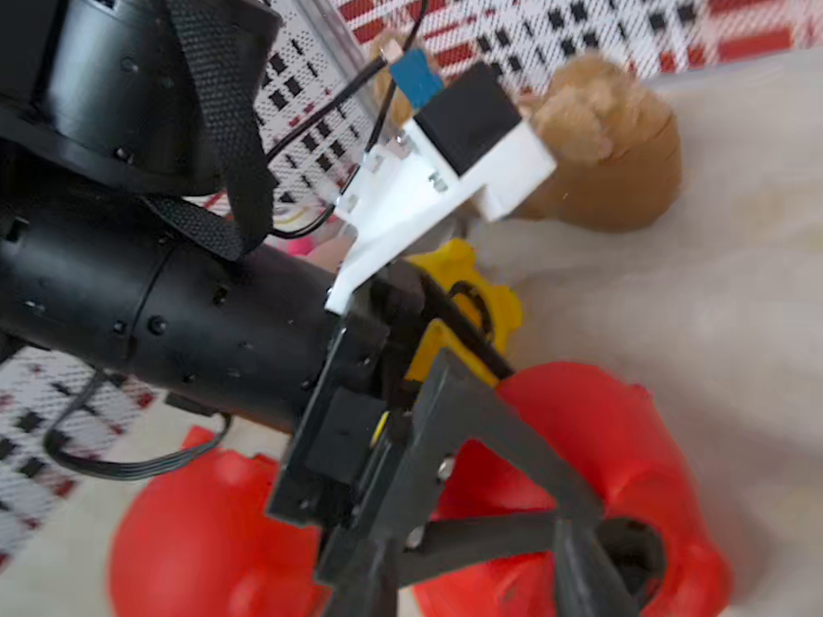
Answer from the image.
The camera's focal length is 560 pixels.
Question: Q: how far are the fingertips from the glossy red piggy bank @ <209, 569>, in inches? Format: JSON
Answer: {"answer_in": 8.9}

